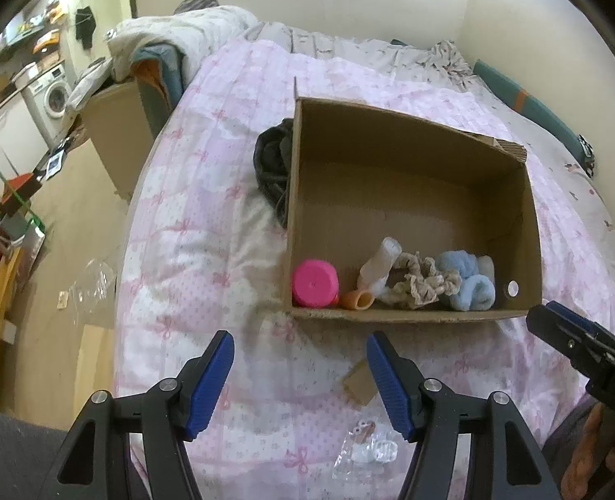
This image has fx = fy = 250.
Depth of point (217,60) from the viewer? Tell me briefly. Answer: From the viewpoint of this photo, point (217,60) is 45.9 centimeters away.
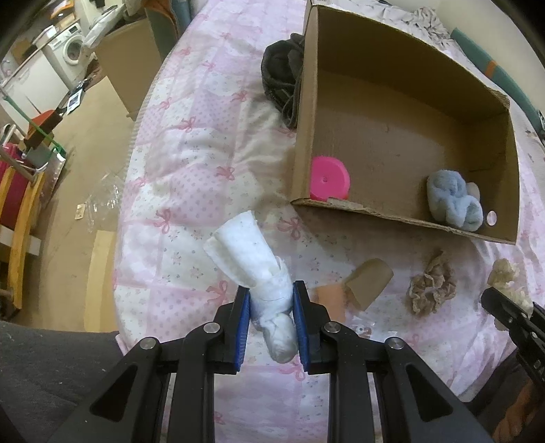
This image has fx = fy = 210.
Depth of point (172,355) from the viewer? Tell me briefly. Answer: From the viewpoint of this photo, point (172,355) is 6.2 centimeters away.
